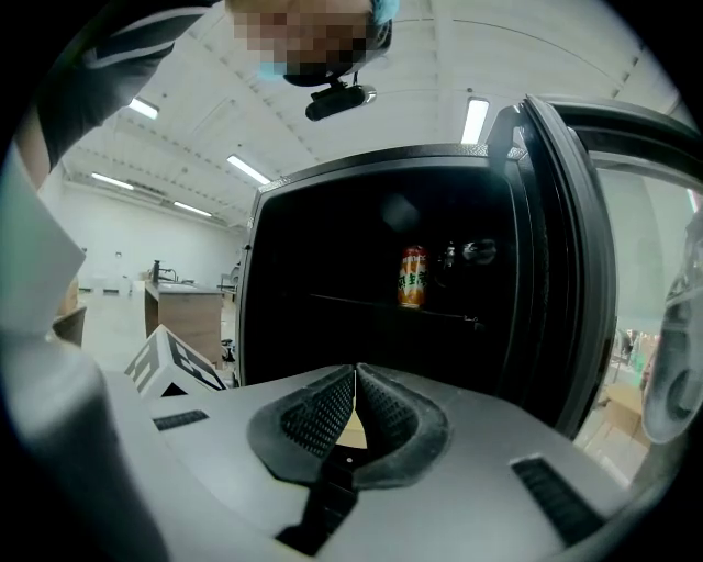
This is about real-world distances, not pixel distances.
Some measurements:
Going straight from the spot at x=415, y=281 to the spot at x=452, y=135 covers 270.6 centimetres.
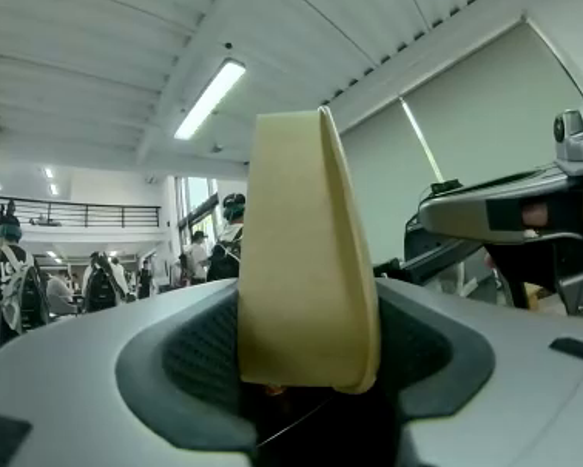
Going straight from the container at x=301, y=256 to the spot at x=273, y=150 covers 5.6 centimetres.
